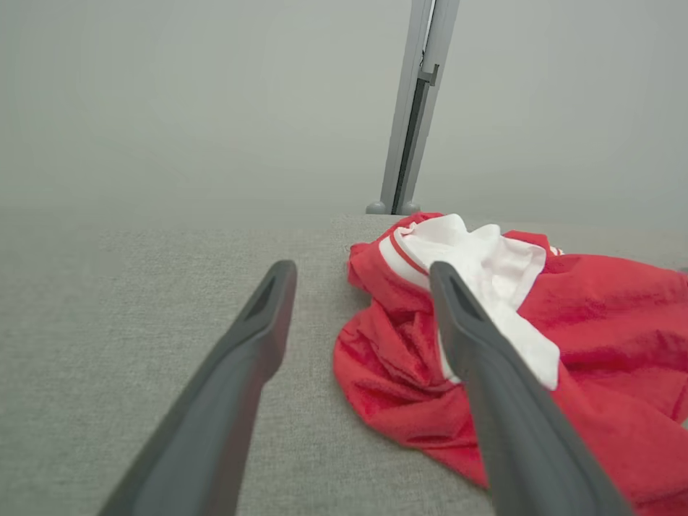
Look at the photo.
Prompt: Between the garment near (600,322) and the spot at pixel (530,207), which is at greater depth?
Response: The spot at pixel (530,207)

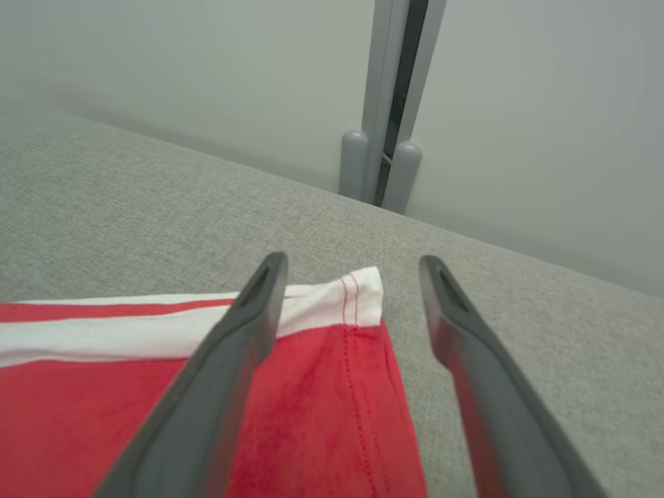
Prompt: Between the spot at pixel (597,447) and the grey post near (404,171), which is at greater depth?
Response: The grey post near (404,171)

